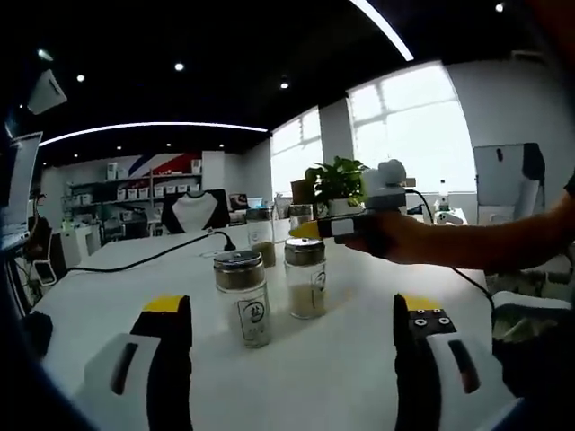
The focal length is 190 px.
Which lies at a shorter distance from the camera: the spot at pixel (363, 358) or the spot at pixel (255, 348)? Tell me briefly.

Should be the spot at pixel (363, 358).

Between the spot at pixel (402, 142) and the spot at pixel (317, 109), how much farther out is the latter? Tell me briefly.

Roughly 1.096 m farther from the camera.

what is distance of the spot at pixel (383, 323) to the camera
Answer in a sentence.

It's about 0.158 m away.

